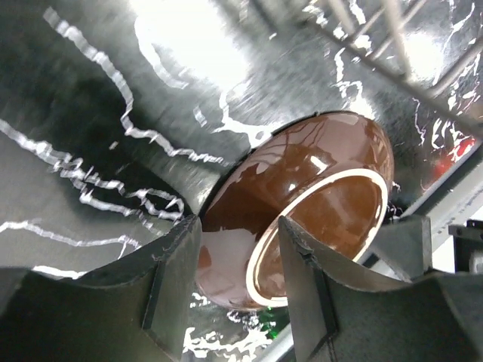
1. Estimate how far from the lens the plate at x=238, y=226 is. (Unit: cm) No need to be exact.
~15 cm.
